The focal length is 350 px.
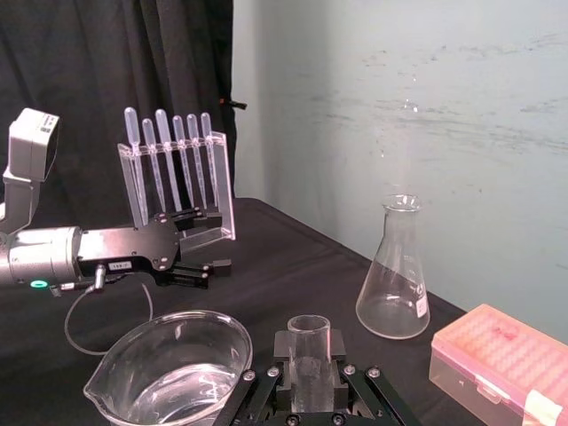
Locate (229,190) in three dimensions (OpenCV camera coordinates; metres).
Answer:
(-0.103, -0.050, 0.625)

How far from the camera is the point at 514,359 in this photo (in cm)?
29.0

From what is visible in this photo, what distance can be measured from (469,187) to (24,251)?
702mm

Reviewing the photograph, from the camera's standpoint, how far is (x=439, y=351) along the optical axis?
316mm

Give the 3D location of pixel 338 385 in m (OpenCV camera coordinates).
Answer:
(0.021, 0.069, 0.143)

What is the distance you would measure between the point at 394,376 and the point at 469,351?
0.080 m

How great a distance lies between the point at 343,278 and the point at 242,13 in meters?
1.130

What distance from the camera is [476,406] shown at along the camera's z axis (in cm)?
29.6

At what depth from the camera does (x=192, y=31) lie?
0.841 metres

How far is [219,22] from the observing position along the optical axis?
107.4 cm

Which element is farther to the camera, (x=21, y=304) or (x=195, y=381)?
(x=21, y=304)

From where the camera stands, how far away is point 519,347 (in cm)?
30.3

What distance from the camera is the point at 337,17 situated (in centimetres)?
86.9

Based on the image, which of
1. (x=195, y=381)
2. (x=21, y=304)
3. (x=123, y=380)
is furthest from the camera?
(x=21, y=304)

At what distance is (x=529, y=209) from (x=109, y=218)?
3.869 ft

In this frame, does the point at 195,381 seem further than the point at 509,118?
No

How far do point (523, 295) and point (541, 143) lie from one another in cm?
27.7

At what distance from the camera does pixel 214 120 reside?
0.944 meters

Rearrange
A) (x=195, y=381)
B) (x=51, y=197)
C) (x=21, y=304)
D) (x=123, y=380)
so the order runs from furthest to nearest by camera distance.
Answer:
1. (x=51, y=197)
2. (x=21, y=304)
3. (x=195, y=381)
4. (x=123, y=380)

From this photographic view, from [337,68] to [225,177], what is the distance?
49.9 centimetres

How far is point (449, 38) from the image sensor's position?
25.34 inches

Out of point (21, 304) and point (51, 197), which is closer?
point (21, 304)

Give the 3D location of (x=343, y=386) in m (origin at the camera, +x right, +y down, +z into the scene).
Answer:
(0.023, 0.069, 0.143)
